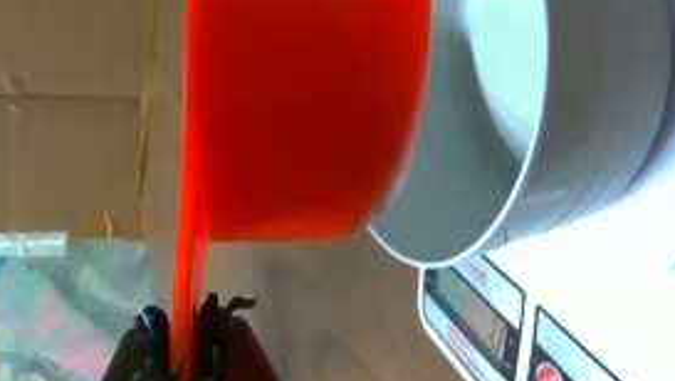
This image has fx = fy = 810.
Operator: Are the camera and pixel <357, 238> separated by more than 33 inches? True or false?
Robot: false
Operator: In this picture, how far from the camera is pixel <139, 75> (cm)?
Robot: 104.0 centimeters.
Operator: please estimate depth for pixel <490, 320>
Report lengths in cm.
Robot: Roughly 33.4 centimeters.
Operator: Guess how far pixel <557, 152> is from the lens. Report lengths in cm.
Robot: Around 20.0 centimeters.
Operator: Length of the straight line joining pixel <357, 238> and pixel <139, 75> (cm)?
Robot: Around 64.5 centimeters, point to point.
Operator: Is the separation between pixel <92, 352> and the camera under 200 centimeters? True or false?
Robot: true
